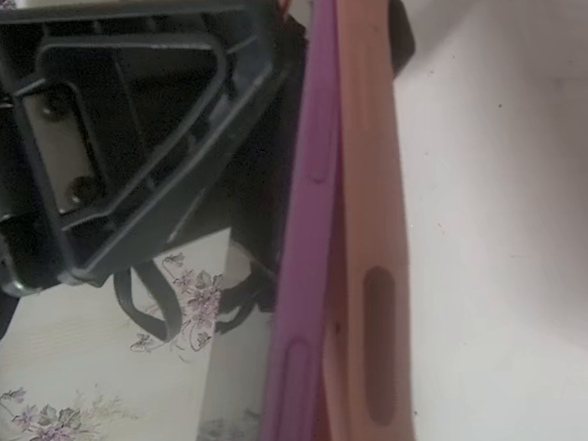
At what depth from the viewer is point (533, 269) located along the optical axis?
0.153m

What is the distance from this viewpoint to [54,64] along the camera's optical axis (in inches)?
6.23

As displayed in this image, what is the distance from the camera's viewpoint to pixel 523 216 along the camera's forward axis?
0.153 m

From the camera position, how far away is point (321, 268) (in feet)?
0.291

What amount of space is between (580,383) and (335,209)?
0.314ft

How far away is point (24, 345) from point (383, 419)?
2.298 ft

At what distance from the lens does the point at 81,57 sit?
15.8 centimetres

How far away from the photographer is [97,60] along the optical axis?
158 mm

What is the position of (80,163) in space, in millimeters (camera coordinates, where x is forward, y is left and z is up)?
(165, 56, 15)

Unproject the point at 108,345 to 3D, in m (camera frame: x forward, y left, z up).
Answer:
(0.715, 0.207, -0.132)

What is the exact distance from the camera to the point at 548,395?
0.160 metres

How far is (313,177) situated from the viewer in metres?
0.093
